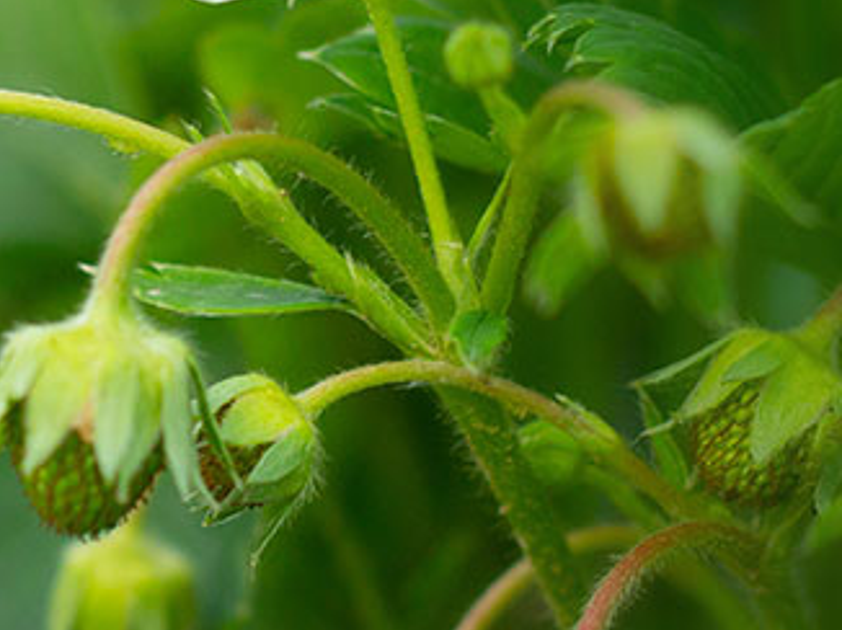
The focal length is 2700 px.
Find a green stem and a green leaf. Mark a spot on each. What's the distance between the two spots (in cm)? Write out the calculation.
Green stem: pixel (156, 145), depth ~ 12.7 cm
Green leaf: pixel (654, 60), depth ~ 13.0 cm
Gap in the image plane ~ 2.4 cm
Depth gap = 13.0 - 12.7 = 0.3 cm
Straight-line distance = sqrt(gap in the image plane**2 + depth gap**2) = sqrt(2.4**2 + 0.3**2) = 2.4 cm
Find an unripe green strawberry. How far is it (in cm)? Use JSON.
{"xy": [86, 414], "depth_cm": 12.0}
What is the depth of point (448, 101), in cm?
14.0
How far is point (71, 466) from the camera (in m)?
0.12
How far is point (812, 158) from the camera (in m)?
0.13
